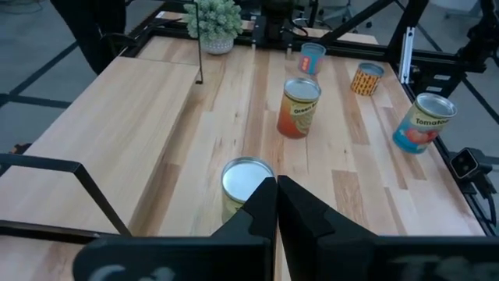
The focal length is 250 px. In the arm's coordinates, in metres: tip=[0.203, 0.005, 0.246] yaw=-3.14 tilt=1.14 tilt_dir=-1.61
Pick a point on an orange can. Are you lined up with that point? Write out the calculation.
Orange can: at (302, 89)
Going straight down, the gripper lands: below the image
Offset right in the image ≈ 0.092 m
Offset up in the image ≈ 0.324 m
Image right, in the arm's axes = (cos(yaw), sin(yaw)) = (cos(-3.14), sin(-3.14)) = (-1.000, -0.002)
Image up, in the arm's axes = (-sin(yaw), cos(yaw)) = (0.002, -1.000)
Move = offset right × image right + offset up × image up = 0.092 × (-1.000, -0.002) + 0.324 × (0.002, -1.000) = (-0.091, -0.324) m
Target = tip + move = (0.203, 0.005) + (-0.091, -0.324) = (0.112, -0.319) m
Distance to move = √((-0.091)² + (-0.324)²) = 0.337 m
Lined up (within 0.02 m)? 0.337 ≥ 0.02, so no
